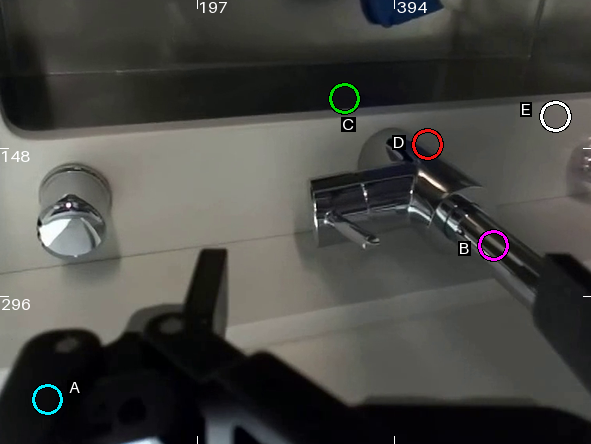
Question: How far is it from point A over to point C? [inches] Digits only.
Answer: 20.8

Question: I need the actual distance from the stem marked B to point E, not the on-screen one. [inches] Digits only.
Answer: 9.2

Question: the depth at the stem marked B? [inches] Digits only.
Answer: 13.9

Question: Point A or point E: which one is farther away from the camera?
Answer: point E

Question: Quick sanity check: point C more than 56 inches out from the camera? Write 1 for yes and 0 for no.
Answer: 0

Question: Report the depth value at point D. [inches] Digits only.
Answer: 19.2

